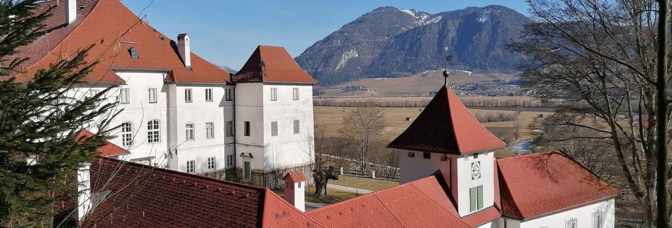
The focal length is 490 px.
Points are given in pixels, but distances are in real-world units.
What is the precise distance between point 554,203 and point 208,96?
21138mm

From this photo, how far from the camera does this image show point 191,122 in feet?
99.1

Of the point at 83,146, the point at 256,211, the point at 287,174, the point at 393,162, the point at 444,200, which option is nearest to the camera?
the point at 83,146

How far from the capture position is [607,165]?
915 inches

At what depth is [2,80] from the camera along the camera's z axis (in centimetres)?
658

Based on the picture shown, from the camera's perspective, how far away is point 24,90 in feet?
21.0

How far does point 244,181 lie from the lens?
3272 centimetres

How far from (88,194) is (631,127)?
60.2 feet

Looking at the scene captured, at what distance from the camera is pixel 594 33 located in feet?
55.6

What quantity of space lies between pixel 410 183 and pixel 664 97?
31.4 feet

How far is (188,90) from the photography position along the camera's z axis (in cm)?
2997

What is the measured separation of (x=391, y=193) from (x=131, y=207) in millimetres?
7253

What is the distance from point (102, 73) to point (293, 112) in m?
12.9

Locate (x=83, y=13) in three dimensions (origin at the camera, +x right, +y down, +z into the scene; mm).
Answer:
(-14470, -5737, 28266)

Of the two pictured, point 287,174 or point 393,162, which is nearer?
point 287,174

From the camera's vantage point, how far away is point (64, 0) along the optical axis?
91.4 feet

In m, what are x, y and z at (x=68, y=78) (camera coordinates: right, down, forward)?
(-3.65, -0.48, 6.73)

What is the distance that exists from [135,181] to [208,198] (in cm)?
304

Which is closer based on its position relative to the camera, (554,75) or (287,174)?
(287,174)

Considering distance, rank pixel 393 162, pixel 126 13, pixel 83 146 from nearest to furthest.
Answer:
pixel 83 146 → pixel 126 13 → pixel 393 162

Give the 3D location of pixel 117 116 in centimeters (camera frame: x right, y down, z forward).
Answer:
(-1157, 14, 2614)

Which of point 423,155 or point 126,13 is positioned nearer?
point 423,155

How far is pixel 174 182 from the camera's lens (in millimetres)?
12664
